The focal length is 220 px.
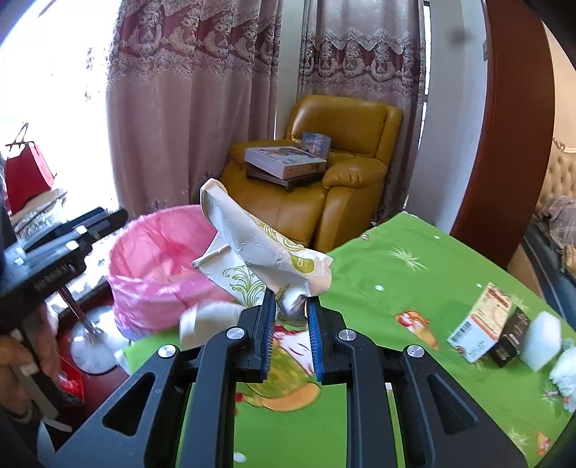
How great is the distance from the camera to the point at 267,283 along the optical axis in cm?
10.9

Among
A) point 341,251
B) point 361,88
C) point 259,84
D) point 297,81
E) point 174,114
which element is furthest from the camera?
point 297,81

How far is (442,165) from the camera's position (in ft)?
3.844

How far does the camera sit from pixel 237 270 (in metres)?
0.132

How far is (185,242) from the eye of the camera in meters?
0.419

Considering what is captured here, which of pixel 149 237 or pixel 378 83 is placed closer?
pixel 149 237

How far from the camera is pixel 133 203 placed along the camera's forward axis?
93.6 cm

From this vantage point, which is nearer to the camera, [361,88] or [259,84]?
[259,84]

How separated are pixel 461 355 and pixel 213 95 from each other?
5.057 feet

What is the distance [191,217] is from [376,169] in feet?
3.290

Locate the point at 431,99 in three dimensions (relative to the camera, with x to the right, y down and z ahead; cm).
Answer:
(92.6, -91.0, 102.4)

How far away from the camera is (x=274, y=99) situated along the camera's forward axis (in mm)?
1421

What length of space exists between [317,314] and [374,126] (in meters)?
1.531

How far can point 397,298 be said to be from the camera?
0.868ft

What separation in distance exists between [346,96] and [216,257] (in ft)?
6.235

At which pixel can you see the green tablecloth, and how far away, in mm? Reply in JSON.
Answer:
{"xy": [414, 288], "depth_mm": 280}

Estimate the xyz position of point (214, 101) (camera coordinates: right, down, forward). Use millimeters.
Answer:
(-472, -851, 1139)

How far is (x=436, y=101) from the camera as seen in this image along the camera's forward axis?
1.007 meters
